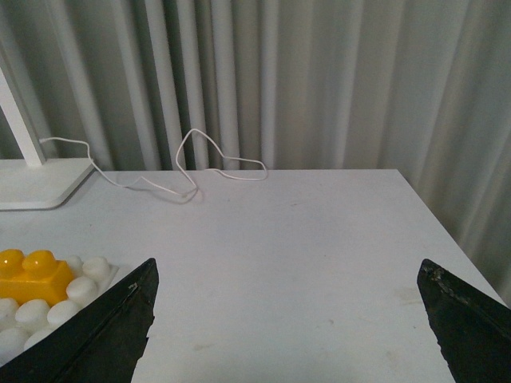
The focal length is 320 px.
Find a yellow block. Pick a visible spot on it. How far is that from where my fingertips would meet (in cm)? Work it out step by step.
Where the fingertips would meet: at (280, 266), depth ≈ 10.0 cm
Yellow block: at (30, 277), depth ≈ 29.7 cm
Ahead = object depth - fingertip depth = 29.7 - 10.0 = 19.7 cm
Right of the fingertips ≈ -22.0 cm
Down from the fingertips ≈ 5.5 cm
Total distance = sqrt(ahead^2 + right^2 + down^2) = sqrt(19.7^2 + (-22.0)^2 + 5.5^2) = 30.0 cm
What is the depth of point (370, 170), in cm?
59.7
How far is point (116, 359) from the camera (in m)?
0.075
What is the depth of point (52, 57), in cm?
54.7
